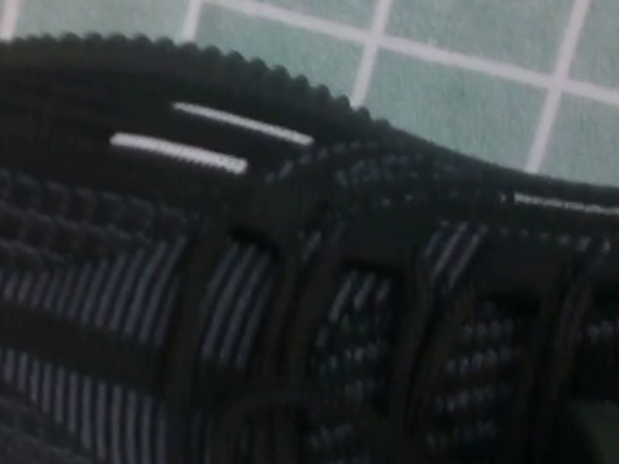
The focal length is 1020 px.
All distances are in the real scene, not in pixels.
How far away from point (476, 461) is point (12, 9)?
0.141 m

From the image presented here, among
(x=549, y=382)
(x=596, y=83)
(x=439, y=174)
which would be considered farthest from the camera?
(x=596, y=83)

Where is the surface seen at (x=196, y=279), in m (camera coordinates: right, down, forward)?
(-0.015, 0.006, 0.133)

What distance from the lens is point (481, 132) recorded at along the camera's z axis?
208 millimetres

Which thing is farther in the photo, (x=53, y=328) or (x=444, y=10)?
(x=444, y=10)

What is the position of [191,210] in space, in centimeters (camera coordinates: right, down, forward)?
(-1.6, -0.3, 13.8)

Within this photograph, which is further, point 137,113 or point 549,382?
point 137,113

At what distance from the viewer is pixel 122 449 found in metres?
0.135

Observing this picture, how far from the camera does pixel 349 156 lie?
14.5 cm

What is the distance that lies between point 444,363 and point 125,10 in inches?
4.67

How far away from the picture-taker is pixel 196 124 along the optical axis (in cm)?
15.0

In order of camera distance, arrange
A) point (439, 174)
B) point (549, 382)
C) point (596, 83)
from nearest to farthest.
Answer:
point (549, 382) < point (439, 174) < point (596, 83)

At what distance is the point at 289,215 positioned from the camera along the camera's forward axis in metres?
0.135

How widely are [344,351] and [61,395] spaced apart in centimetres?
4.1

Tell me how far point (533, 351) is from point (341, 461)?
0.027m

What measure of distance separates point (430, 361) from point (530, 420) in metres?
0.013

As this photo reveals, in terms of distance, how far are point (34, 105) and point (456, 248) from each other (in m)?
0.069

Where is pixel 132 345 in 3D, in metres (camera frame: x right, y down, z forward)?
(-0.024, 0.015, 0.134)

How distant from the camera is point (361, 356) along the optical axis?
12.7 centimetres

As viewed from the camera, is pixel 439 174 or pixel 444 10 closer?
pixel 439 174

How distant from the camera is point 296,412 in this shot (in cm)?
12.6

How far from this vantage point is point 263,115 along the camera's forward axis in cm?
15.3

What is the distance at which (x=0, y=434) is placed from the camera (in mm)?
146
